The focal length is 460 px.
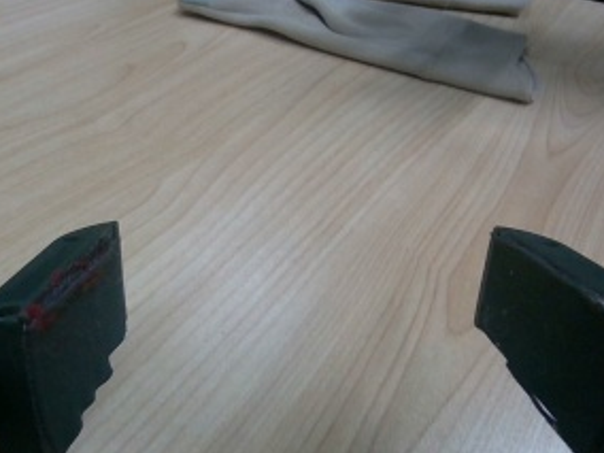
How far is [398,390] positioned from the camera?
0.143m

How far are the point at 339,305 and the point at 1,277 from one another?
12.1cm

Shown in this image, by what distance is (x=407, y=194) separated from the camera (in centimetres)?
20.9

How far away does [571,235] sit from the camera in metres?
0.200

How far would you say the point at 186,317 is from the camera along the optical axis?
15.3 cm

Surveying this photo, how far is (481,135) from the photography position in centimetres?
24.8

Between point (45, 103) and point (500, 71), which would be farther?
point (500, 71)

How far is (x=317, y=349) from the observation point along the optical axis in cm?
15.0

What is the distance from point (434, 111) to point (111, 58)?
0.193 metres

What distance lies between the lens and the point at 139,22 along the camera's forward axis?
0.314m

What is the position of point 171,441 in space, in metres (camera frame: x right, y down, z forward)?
(-0.037, 0.060, 0.125)

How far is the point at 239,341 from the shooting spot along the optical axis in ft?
0.489

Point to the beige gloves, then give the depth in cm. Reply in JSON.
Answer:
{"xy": [403, 35], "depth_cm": 30.0}

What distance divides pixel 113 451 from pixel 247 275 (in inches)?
2.84

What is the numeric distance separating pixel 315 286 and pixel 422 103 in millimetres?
146

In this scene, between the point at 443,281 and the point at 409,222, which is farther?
the point at 409,222

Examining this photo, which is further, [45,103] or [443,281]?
[45,103]

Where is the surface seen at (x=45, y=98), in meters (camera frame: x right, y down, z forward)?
(-0.138, -0.069, 0.238)
